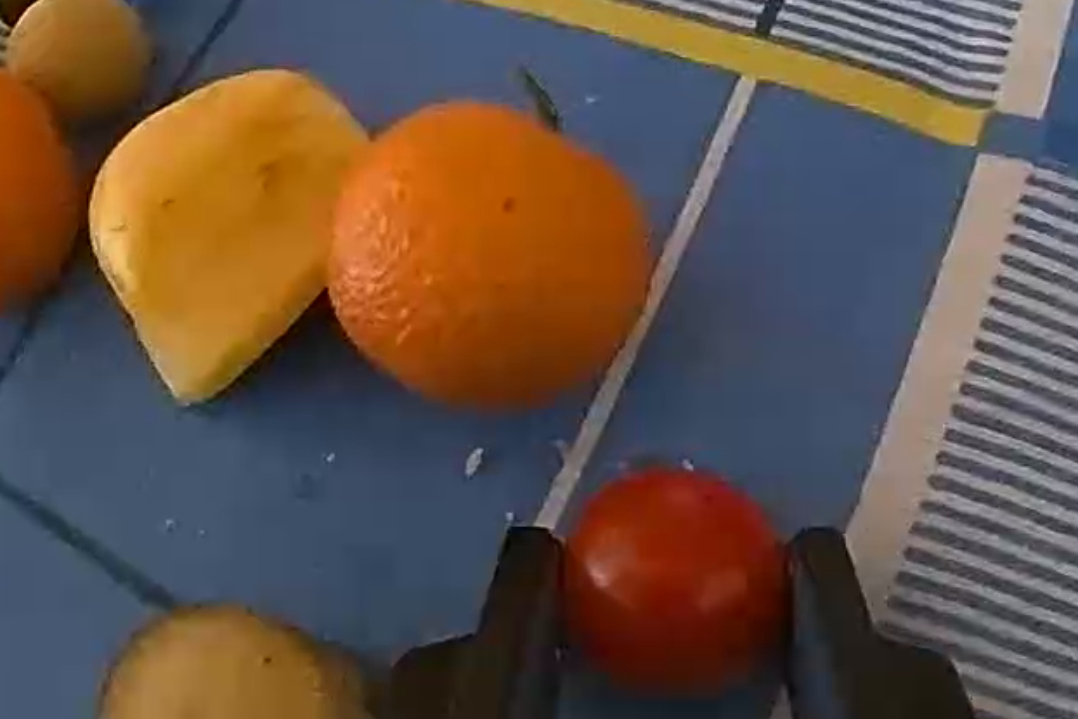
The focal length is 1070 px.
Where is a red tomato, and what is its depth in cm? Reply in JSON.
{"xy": [678, 577], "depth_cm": 10.9}
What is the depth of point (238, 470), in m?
0.140
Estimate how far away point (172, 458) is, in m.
0.141
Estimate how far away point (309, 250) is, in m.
0.134
